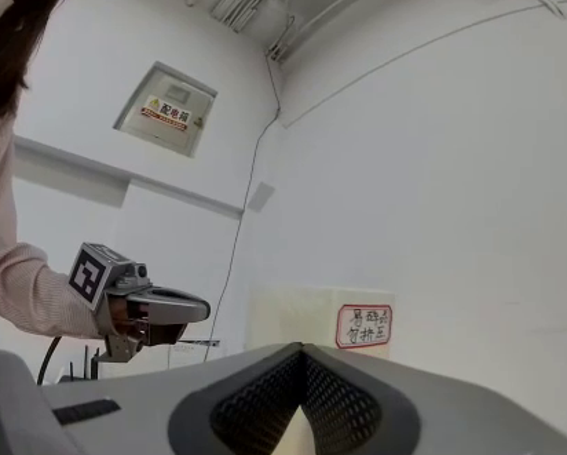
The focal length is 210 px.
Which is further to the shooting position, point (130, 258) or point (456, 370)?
point (130, 258)

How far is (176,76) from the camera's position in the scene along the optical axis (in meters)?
1.133

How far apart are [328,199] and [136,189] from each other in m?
0.947

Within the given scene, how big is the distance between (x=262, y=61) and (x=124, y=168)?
1.497 metres

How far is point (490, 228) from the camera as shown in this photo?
1.297 feet

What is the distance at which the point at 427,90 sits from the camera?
2.044 feet

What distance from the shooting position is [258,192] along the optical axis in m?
1.282

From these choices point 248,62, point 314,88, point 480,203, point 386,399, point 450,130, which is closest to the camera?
point 386,399

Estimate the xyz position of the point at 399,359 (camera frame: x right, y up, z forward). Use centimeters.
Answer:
(33.6, -38.8, 49.2)

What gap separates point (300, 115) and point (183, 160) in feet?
2.550

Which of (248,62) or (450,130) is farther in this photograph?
(248,62)

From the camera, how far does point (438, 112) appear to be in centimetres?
57.6

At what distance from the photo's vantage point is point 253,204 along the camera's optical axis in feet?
4.300

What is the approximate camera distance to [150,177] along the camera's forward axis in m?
0.968

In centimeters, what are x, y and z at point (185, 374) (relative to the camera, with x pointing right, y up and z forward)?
(-4.3, -6.2, 7.4)

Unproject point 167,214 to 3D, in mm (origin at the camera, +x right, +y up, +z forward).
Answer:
(-611, 71, 1030)

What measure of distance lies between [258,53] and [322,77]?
2.791ft

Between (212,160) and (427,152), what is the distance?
110.0 centimetres

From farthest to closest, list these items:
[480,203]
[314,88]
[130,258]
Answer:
[314,88], [130,258], [480,203]

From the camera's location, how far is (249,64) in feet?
4.917

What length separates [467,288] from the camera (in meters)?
0.408

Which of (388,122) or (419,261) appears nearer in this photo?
(419,261)

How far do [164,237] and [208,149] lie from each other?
57.2 cm
